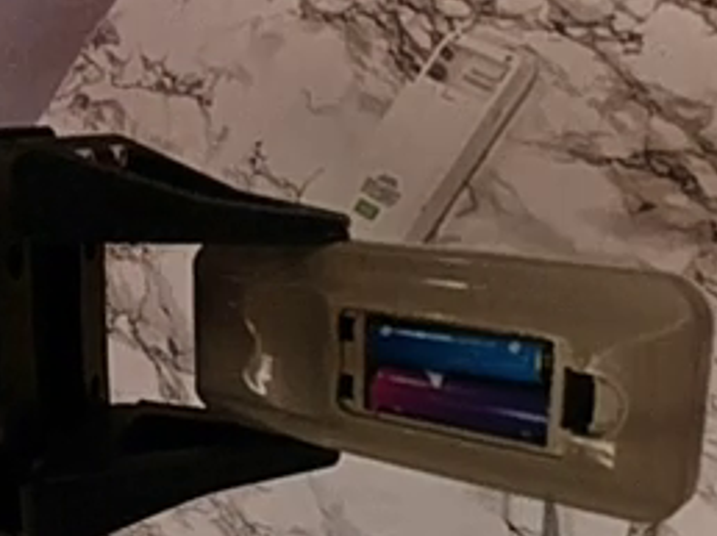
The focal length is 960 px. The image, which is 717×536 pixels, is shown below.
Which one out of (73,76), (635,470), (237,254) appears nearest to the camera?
(635,470)

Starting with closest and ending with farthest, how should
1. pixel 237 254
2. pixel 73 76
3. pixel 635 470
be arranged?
pixel 635 470
pixel 237 254
pixel 73 76

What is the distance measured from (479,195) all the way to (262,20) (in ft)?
0.725

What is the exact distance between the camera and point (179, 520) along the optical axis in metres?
0.484

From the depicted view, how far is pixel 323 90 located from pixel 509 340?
0.364m

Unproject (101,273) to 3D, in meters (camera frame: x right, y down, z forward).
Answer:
(-0.072, 0.000, 0.263)

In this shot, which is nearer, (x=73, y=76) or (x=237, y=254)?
(x=237, y=254)

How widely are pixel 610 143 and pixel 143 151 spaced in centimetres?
23.7

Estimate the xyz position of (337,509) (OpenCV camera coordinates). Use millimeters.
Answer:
(-11, 109, 426)

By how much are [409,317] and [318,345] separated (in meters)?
0.026

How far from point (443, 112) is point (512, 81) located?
0.118ft

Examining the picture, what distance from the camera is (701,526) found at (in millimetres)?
328

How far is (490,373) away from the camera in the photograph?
188 millimetres

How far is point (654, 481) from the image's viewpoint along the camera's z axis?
0.560 feet

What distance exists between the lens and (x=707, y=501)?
330mm

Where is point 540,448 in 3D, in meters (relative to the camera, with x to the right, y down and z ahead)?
(0.036, 0.035, 0.183)

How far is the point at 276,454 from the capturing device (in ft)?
0.743

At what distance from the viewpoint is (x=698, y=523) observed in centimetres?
32.8

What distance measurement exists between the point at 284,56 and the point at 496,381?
0.405 metres

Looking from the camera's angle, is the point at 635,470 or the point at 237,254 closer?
the point at 635,470

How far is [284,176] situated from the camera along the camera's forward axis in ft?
1.712

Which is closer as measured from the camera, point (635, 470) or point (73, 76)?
point (635, 470)

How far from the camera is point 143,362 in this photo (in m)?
0.541
